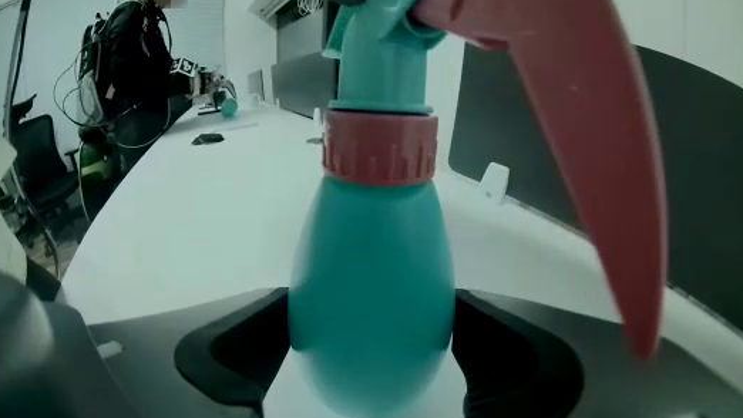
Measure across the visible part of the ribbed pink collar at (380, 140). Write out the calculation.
Real size ≈ 2.2 cm
Edge pixels: (377, 185), (382, 112)
Size in the image = √((382 − 377)² + (185 − 112)²) = 73 px
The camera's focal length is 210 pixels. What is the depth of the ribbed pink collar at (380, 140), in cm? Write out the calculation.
Depth = focal length × real size / size in the image = 210 × 2.2 / 73 = 6.3 cm
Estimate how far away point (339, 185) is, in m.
0.071
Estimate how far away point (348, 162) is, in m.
0.068
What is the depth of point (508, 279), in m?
0.172
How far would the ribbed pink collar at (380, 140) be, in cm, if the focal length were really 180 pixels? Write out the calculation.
Depth = focal length × real size / size in the image = 180 × 2.2 / 73 = 5.4 cm
